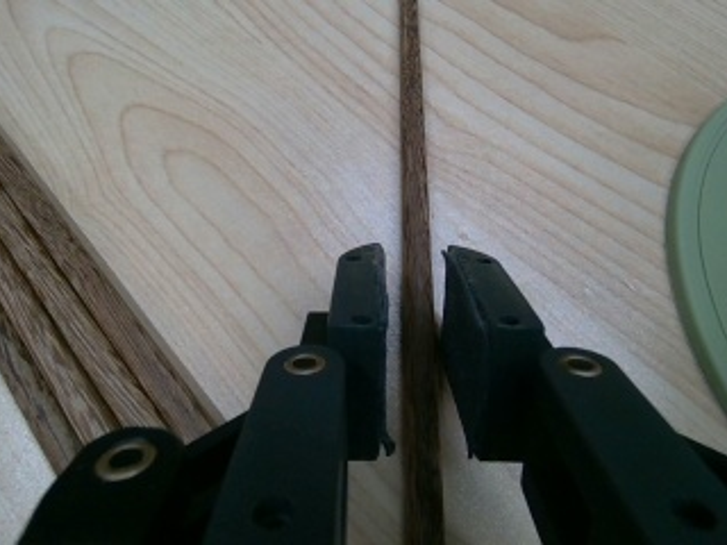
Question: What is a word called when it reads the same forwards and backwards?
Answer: It is called a palindrome.

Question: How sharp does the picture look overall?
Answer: Slightly soft and grainy

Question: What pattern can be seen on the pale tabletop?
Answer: It has a wood grain pattern of curved, nested lines.

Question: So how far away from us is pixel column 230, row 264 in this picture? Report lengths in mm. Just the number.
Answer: 119

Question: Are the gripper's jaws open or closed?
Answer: Partly open

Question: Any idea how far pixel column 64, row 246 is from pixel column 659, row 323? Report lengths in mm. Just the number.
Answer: 140

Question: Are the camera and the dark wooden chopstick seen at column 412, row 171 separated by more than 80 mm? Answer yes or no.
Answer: Yes.

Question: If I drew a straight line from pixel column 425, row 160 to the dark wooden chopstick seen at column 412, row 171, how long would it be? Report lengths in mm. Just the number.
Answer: 5

